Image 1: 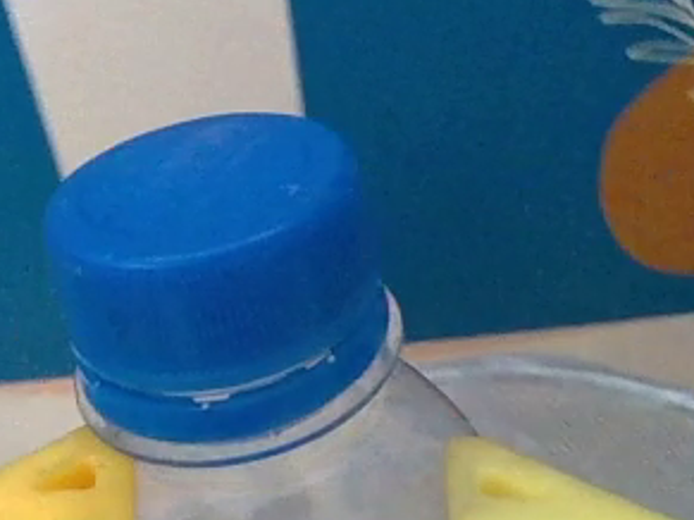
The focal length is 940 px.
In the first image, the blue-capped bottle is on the left.
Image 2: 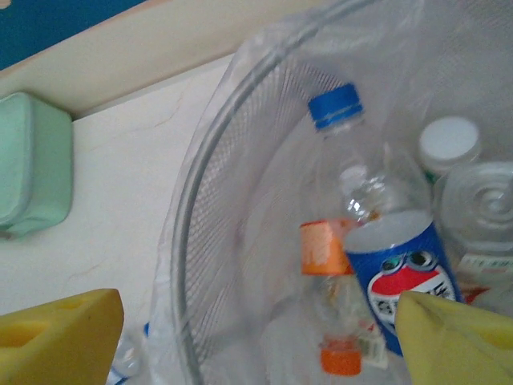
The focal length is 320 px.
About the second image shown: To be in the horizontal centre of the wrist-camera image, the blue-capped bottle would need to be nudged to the left.
